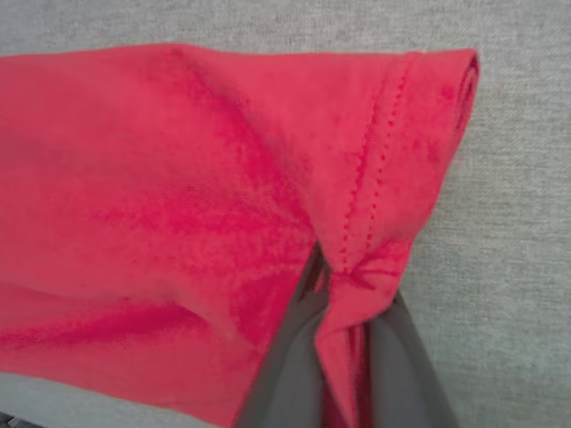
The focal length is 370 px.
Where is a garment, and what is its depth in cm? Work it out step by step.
Location: (114, 165)
Edge pixels: (157, 404), (164, 44)
Apparent span = √((164 − 157)² + (404 − 44)²) = 360 px
Physical span ≈ 13.3 cm
Distance = focal length × physical span / apparent span = 370 × 13.3 / 360 = 13.7 cm
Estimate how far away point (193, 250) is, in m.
0.124
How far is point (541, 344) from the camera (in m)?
0.109
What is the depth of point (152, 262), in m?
0.129
